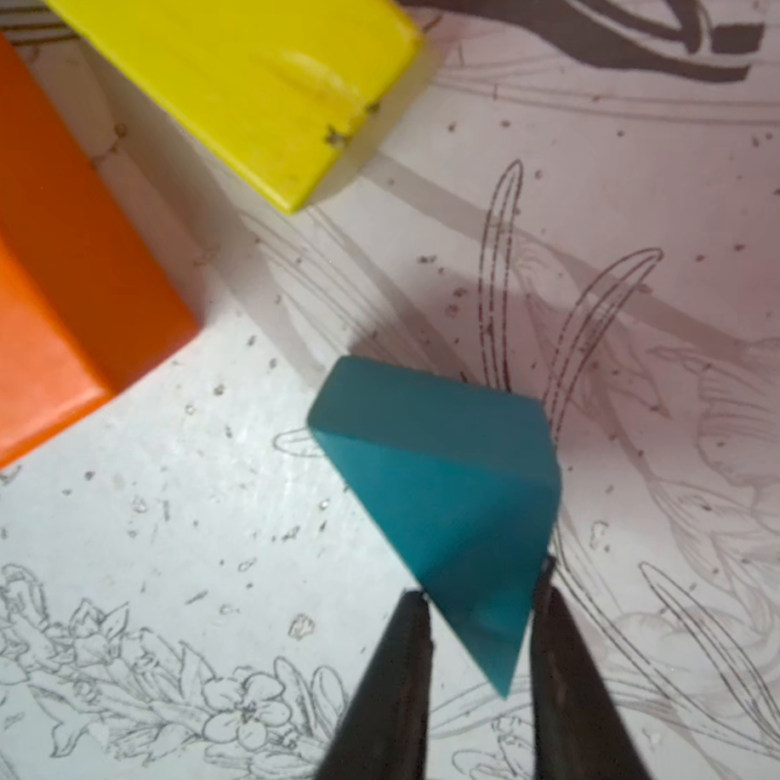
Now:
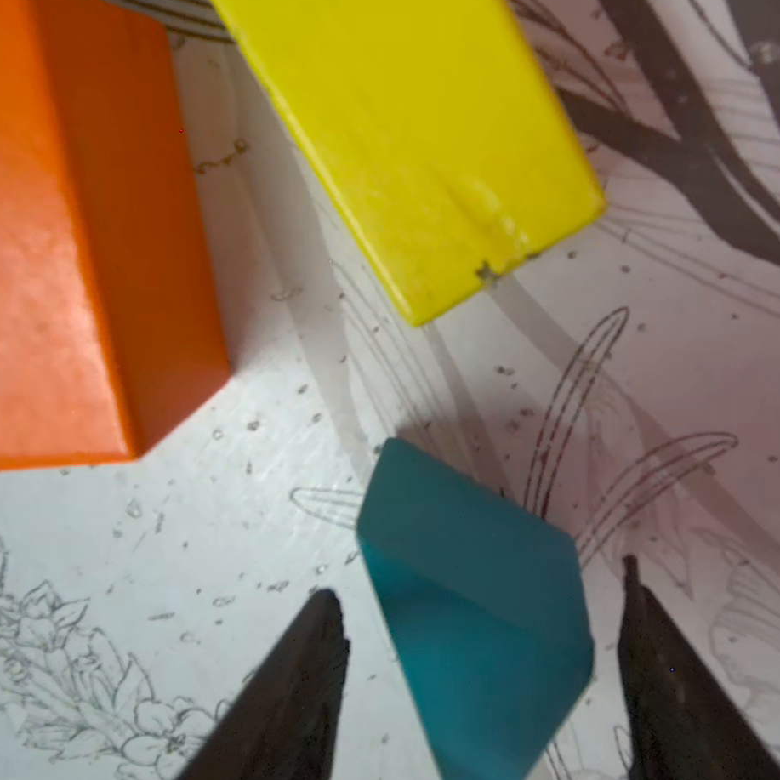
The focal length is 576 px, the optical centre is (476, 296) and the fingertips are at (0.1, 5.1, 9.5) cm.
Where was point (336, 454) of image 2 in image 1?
[301, 391]
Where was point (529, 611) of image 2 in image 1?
[498, 462]
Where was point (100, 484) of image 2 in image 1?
[102, 491]
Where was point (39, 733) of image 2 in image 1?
[125, 743]
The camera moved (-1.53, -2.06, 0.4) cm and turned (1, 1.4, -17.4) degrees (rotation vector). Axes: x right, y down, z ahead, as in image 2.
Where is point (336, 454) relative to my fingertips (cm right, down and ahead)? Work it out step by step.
In image 1: (301, 391)
Lens distortion: small
Corrected for the turn = (301, 391) rotated by (-1, -1.4, 17.4) degrees = (263, 343)
Parallax in y = 343 - 454 = -111 px
Pixels from centre = 343 - 296 = 47 px
Depth = (focal length * move down - pixels from centre * move ahead) / parallax = (576 * (-2.06) - 47 * 0.4) / (-111) = (-1186.56 - 18.8) / (-111) = -1205.36 / (-111) = 10.9 cm
Right of the camera ≈ -2.7 cm
Down from the camera ≈ 2.8 cm
Offset = (right, down, depth) - fingertips = (-2.7, 2.8, 10.9) - (0.1, 5.1, 9.5) = (-2.8, -2.3, 1.4) cm
Is that point where the fingertips would close? no
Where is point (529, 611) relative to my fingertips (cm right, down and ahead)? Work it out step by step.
In image 1: (498, 462)
Lens distortion: small
Corrected for the turn = (498, 462) rotated by (-1, -1.4, 17.4) degrees = (432, 470)
Parallax in y = 470 - 611 = -141 px
Pixels from centre = 470 - 296 = 174 px
Depth = (focal length * move down - pixels from centre * move ahead) / parallax = (576 * (-2.06) - 174 * 0.4) / (-141) = (-1186.56 - 69.6) / (-141) = -1256.16 / (-141) = 8.9 cm
Right of the camera ≈ 0.8 cm
Down from the camera ≈ 4.6 cm
Offset = (right, down, depth) - fingertips = (0.8, 4.6, 8.9) - (0.1, 5.1, 9.5) = (0.7, -0.5, -0.6) cm
Is that point where the fingertips would close? yes
